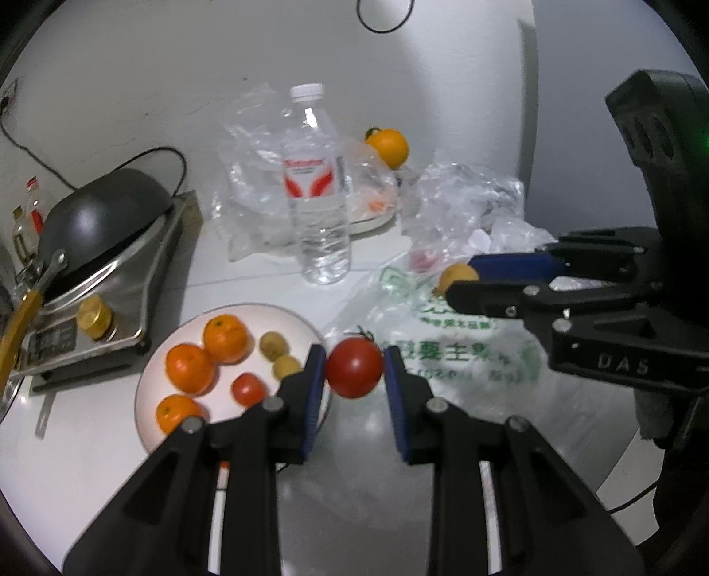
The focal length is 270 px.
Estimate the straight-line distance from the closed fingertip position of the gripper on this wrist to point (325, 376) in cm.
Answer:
2.1

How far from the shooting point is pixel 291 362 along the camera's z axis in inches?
7.93

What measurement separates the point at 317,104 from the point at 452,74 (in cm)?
56.6

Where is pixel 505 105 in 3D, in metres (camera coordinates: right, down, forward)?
(0.480, -0.566, 0.611)

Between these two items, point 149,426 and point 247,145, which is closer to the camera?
point 149,426

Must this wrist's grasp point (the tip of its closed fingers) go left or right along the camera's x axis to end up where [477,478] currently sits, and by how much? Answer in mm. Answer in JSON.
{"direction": "right", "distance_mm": 29}

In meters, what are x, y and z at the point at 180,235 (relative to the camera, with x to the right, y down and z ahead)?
(-0.347, -0.103, 0.463)

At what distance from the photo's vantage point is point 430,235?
0.304 meters

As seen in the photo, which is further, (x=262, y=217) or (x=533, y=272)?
(x=262, y=217)

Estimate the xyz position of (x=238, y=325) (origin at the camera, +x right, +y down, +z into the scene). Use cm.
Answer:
(-9.9, 3.4, 22.1)

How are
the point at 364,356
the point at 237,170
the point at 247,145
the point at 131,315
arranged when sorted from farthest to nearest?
the point at 237,170
the point at 247,145
the point at 131,315
the point at 364,356

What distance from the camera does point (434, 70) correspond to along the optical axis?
507mm

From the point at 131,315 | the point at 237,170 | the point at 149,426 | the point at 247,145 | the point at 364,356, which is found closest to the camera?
the point at 364,356

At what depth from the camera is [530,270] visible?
0.129m

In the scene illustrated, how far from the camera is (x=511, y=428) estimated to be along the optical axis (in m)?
0.063

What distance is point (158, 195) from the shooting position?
0.353 m

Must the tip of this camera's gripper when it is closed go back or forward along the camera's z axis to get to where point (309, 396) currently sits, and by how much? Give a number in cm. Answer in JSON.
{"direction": "back", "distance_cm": 4.5}

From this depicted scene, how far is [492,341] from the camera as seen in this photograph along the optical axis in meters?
0.239

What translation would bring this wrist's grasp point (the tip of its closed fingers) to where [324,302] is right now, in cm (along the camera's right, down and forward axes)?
(-3.2, -1.6, 17.2)

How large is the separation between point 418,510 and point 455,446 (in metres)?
0.122

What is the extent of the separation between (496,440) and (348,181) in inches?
15.22

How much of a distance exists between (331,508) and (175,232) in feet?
1.521

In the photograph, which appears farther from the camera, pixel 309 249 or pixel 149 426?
pixel 309 249

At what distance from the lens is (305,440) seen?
0.070 m

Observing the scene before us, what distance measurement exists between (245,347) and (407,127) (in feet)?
2.046

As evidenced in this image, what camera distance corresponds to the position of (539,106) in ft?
1.369

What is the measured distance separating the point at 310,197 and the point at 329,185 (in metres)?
0.022
